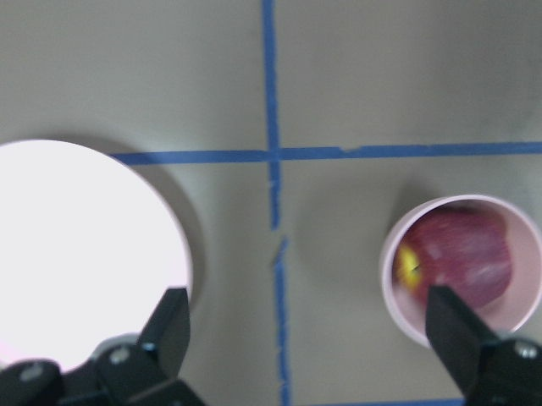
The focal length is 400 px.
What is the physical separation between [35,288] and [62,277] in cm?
2.5

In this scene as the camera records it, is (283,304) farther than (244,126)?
Yes

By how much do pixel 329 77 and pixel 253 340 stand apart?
0.765ft

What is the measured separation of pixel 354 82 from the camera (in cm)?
31.3

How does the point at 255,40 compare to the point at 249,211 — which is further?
the point at 249,211

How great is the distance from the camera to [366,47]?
12.14 inches

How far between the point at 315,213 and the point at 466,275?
4.83 inches

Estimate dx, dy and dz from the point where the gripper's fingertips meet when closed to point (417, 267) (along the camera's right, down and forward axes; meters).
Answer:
(0.092, 0.010, 0.134)

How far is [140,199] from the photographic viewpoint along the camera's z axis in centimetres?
30.7

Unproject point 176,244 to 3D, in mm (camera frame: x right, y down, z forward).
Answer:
(-79, 34, 308)

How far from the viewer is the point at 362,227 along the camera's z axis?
1.101ft

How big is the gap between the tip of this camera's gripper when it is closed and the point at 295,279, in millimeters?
185

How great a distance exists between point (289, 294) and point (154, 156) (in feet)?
0.533

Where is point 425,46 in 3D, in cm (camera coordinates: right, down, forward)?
(11.5, -12.1, 31.0)

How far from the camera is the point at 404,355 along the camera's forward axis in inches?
14.15

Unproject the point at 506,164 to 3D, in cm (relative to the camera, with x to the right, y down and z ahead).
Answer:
(19.0, -3.1, 32.9)

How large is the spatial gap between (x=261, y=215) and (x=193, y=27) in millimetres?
155

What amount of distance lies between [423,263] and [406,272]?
0.049 ft

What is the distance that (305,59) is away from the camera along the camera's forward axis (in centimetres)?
30.9

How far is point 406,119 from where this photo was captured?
1.049 ft

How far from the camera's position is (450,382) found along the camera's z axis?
366 millimetres

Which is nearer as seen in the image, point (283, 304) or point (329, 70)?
point (329, 70)

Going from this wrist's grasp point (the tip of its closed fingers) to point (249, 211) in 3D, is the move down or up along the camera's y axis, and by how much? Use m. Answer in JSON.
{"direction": "up", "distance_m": 0.031}

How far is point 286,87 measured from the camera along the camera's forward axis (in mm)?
312

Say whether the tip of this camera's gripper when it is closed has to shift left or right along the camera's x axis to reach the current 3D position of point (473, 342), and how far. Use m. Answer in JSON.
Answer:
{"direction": "right", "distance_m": 0.042}
